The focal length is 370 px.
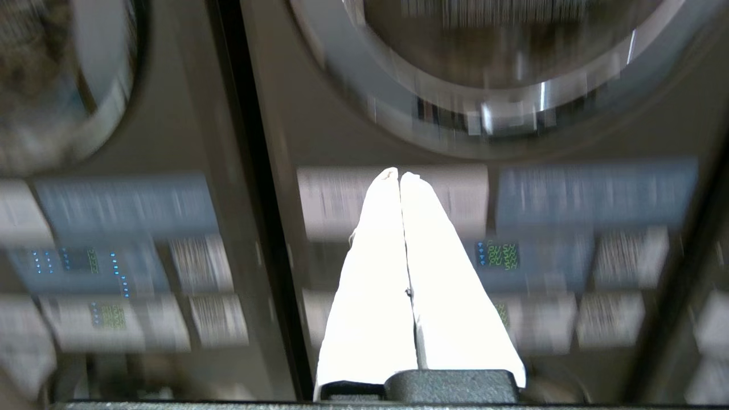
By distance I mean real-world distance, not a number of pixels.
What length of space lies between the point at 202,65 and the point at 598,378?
0.906 m

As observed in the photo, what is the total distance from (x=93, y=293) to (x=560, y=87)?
2.792ft

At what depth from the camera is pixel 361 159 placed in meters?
0.541

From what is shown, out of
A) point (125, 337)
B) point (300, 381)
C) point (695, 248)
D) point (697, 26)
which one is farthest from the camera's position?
point (300, 381)

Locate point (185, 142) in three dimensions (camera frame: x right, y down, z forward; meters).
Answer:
(-0.270, -0.099, 0.559)

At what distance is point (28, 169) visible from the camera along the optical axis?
582mm

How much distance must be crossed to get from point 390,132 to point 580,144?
262 millimetres

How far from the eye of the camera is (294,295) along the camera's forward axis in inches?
30.20

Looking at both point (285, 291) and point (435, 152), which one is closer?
point (435, 152)

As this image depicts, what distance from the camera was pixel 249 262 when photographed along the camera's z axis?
0.671m

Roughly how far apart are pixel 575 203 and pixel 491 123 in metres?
0.179

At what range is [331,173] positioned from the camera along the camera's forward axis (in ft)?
1.822

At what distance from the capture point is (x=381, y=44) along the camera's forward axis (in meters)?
0.484

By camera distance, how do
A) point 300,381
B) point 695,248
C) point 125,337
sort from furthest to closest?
point 300,381 > point 125,337 > point 695,248

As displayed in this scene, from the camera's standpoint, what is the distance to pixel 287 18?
473 millimetres

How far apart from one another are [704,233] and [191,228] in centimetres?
84.8

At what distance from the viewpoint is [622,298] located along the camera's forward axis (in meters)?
0.643

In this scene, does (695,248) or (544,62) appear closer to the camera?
(544,62)

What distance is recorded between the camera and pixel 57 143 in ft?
1.843

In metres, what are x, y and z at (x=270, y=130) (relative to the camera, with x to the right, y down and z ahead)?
(-0.137, -0.114, 0.541)

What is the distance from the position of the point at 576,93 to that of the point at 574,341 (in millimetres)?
459

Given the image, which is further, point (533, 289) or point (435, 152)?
point (533, 289)

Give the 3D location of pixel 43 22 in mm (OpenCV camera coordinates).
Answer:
(-428, -248, 496)
